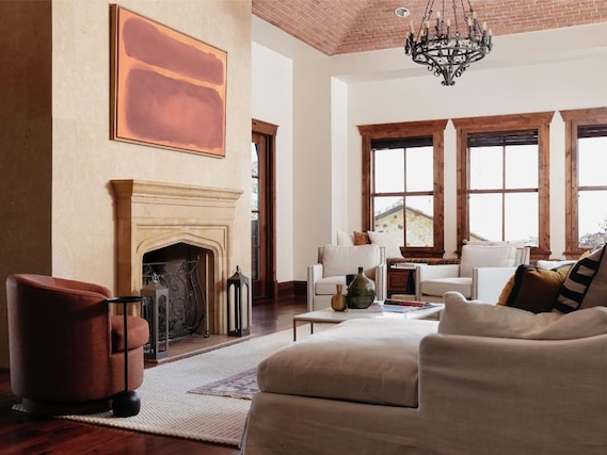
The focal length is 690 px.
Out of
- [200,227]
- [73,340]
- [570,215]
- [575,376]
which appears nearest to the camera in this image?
[575,376]

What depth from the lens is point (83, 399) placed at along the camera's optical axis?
146 inches

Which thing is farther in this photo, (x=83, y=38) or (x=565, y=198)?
(x=565, y=198)

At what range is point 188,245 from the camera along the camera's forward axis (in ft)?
20.3

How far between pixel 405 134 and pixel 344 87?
3.81 feet

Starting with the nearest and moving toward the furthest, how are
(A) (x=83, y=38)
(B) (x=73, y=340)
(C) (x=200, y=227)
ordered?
(B) (x=73, y=340)
(A) (x=83, y=38)
(C) (x=200, y=227)

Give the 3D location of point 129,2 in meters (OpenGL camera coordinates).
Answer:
(-1.31, 1.70, -5.24)

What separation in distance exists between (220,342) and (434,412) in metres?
3.54

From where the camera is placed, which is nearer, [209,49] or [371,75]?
[209,49]

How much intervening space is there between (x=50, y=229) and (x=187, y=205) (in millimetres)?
1314

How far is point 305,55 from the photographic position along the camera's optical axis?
31.5 ft

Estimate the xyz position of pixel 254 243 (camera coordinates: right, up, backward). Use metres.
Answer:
(-0.65, -0.21, -9.16)

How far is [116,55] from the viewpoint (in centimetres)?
507

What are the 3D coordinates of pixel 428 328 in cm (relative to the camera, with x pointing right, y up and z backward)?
(63, -51, -351)

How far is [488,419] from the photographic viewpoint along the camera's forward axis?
8.09 feet

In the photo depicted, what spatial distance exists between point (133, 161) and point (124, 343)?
6.14ft

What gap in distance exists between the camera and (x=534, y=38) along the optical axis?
8.40 m

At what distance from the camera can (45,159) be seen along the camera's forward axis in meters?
4.60

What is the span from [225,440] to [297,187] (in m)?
6.76

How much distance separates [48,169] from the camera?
15.0 feet

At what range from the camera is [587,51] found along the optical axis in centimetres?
830

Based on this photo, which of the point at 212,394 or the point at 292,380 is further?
the point at 212,394

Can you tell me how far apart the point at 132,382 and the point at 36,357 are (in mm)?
529
